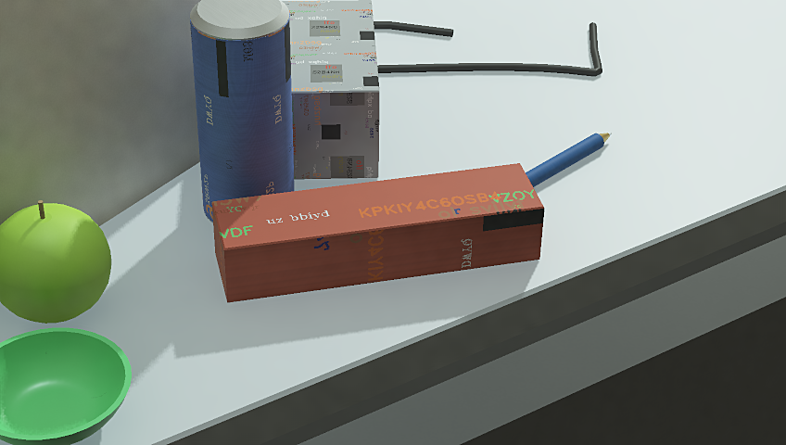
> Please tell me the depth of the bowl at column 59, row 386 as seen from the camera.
0.763 meters
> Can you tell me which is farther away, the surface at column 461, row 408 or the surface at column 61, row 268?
The surface at column 61, row 268
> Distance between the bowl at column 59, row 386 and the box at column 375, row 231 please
0.184 meters
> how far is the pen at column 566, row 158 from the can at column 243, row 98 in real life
0.218 meters
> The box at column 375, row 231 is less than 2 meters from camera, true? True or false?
True
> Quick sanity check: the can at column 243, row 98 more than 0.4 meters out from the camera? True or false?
True
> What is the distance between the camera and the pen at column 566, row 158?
0.926 meters
